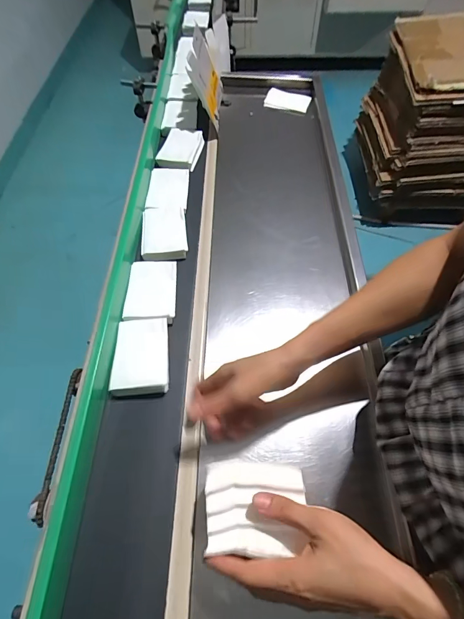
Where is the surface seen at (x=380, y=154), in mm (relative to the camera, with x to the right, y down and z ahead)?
(698, -724, 1643)

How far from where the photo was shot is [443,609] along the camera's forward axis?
24.7 cm

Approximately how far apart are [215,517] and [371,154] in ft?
5.924

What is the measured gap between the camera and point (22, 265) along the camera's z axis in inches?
83.45

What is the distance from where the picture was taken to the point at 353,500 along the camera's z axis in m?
0.455

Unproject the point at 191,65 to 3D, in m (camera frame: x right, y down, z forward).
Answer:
(-0.080, -0.488, 0.702)

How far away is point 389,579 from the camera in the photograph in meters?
0.265

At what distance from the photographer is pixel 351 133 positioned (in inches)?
93.02

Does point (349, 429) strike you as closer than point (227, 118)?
Yes

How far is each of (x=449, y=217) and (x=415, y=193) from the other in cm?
24.8

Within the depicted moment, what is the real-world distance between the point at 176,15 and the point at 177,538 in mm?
1382

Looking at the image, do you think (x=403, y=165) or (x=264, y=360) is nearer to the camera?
(x=264, y=360)

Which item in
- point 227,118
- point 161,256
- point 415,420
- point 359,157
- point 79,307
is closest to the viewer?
point 415,420

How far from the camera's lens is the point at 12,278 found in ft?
6.968

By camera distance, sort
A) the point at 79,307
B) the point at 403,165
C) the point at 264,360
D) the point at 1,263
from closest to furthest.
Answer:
the point at 264,360 < the point at 403,165 < the point at 1,263 < the point at 79,307

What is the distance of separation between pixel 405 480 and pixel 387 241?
5.752ft

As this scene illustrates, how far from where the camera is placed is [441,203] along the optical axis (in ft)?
5.427

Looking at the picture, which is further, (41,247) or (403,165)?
(41,247)

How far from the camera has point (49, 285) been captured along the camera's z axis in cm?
220.2

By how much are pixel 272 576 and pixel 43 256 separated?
2290mm

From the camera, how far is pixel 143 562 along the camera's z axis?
0.493 meters

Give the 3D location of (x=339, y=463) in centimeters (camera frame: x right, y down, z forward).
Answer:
(13.0, 18.6, 42.6)

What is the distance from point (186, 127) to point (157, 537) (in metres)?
0.778
